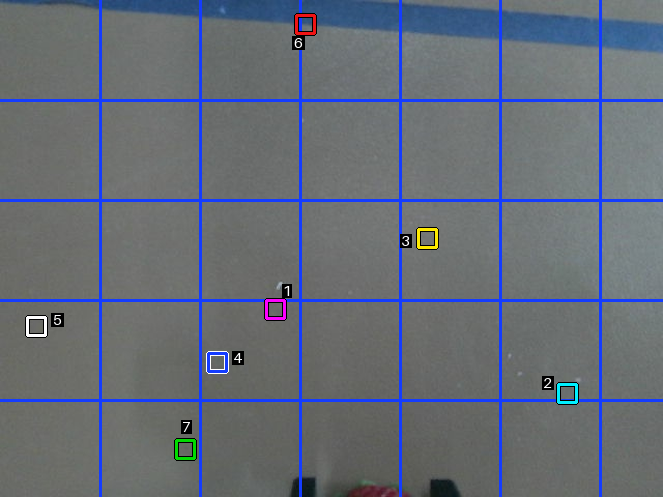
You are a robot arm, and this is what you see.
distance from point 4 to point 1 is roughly 2.6 centimetres
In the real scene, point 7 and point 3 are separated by 10.6 centimetres, point to point.
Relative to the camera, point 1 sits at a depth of 16.0 centimetres.
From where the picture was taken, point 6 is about 16.5 centimetres away.
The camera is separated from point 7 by 15.8 centimetres.
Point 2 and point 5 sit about 17.7 centimetres from each other.
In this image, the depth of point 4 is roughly 15.9 centimetres.
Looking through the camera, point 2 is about 15.5 centimetres away.
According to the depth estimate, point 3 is 16.0 centimetres from the camera.
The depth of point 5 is 16.1 centimetres.
